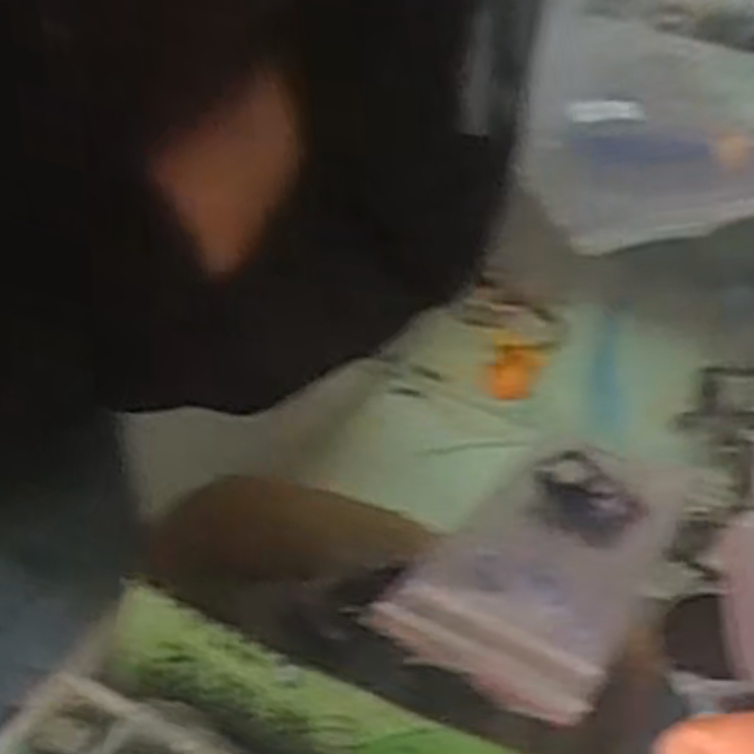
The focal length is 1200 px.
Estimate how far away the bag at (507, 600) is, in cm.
42.0
